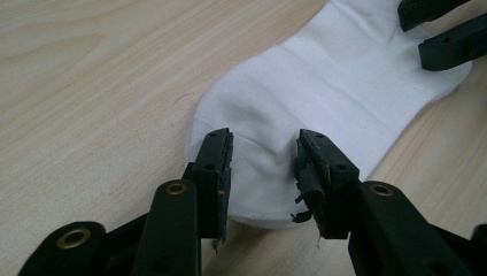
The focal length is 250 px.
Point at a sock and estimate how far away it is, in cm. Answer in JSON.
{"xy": [339, 83], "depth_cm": 13.9}
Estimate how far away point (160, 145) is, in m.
0.12
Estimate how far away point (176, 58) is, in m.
0.14
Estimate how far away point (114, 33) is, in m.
0.14
